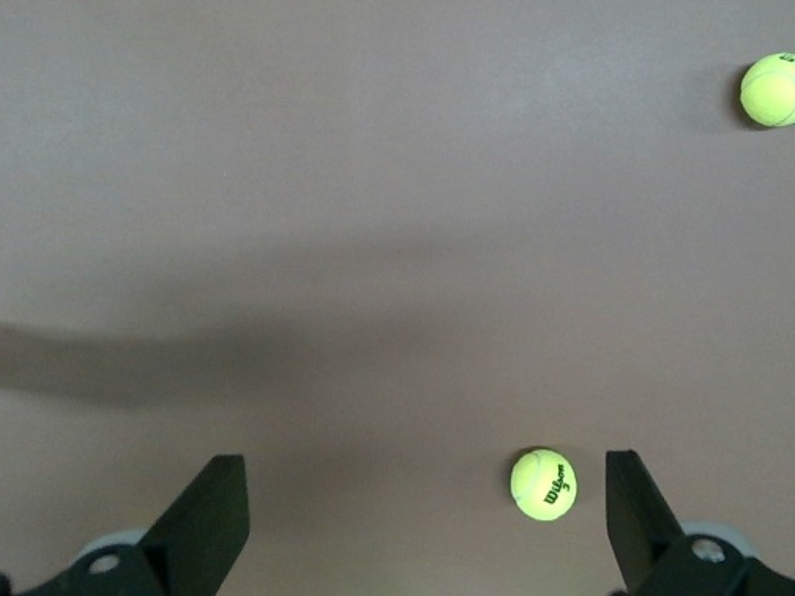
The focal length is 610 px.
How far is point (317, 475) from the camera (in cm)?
67.5
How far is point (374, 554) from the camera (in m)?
0.690
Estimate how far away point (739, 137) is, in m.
0.604
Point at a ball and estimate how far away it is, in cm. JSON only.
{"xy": [781, 87], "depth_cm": 53.9}
